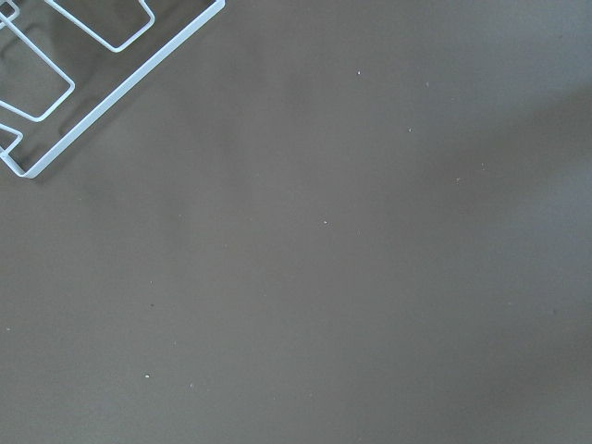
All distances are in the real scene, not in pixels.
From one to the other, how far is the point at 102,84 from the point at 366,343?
0.315 metres

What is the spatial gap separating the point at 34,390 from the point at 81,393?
4.0cm

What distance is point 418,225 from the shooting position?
1.221 feet

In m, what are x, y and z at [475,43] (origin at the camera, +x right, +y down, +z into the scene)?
(0.156, -0.157, 0.373)

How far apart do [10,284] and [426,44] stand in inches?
16.10

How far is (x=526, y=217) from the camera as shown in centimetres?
37.5

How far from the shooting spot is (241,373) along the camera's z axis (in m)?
0.367

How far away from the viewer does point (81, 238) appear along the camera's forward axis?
14.28 inches

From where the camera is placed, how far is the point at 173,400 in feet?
1.199

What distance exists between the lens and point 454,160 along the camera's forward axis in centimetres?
37.3

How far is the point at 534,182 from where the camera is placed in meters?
0.376

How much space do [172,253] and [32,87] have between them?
0.599 feet

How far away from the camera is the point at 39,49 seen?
0.325 m

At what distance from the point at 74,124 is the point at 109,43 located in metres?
0.075

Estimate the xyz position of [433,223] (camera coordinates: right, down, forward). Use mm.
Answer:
(118, -1, 372)

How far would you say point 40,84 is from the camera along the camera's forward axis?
1.184 feet

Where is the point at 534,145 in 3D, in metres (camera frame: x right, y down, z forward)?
(0.208, -0.069, 0.375)

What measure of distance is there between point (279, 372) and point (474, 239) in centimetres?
20.3
